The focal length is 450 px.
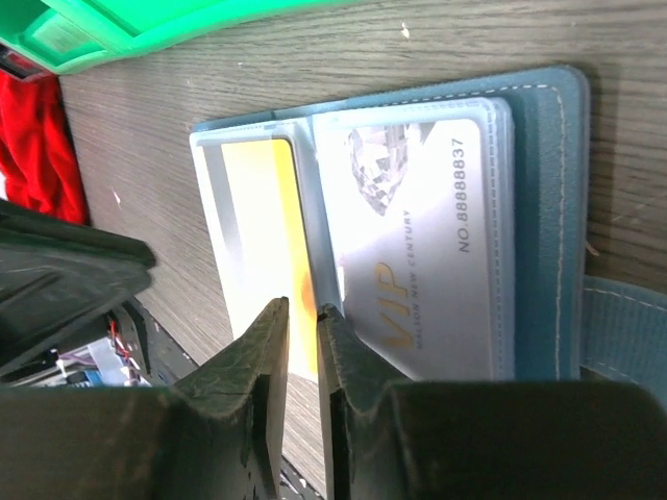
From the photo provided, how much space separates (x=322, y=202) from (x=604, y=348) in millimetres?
81

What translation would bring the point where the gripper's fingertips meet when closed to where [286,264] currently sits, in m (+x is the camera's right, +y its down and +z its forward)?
(-0.006, -0.015, 0.009)

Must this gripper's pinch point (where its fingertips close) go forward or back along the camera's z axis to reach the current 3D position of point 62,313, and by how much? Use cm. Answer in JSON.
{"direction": "forward", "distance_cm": 3.2}

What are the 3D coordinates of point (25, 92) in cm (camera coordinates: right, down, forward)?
(-24.9, -12.8, 35.0)

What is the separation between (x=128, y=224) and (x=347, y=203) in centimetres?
27.3

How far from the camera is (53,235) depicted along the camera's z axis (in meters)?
0.185

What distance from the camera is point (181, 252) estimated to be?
0.892ft

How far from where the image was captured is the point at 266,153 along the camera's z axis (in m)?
0.147

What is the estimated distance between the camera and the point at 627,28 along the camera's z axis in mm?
77

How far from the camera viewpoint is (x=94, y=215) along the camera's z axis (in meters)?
0.422

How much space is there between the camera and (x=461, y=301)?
4.25 inches

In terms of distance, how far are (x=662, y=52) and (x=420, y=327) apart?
2.96 inches

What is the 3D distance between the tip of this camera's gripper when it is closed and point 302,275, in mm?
12

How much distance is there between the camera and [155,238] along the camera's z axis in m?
0.303

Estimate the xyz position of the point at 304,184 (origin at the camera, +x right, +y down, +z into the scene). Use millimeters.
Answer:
(-9, -20, 139)

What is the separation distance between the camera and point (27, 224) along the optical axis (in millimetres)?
183

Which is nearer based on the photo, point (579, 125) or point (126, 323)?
point (579, 125)

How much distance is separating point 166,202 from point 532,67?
224 mm

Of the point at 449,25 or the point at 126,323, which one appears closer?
the point at 449,25

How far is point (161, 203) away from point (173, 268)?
0.045 m

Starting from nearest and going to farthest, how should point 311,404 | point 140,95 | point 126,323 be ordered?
point 311,404 < point 140,95 < point 126,323

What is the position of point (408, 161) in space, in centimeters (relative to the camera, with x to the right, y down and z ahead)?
(1.7, -2.0, 10.6)

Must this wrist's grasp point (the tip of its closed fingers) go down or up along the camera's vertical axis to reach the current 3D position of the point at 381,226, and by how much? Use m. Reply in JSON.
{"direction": "up", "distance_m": 0.026}

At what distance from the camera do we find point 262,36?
0.150 m

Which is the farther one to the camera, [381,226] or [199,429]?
[381,226]

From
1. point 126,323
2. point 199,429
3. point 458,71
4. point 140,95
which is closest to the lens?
point 199,429
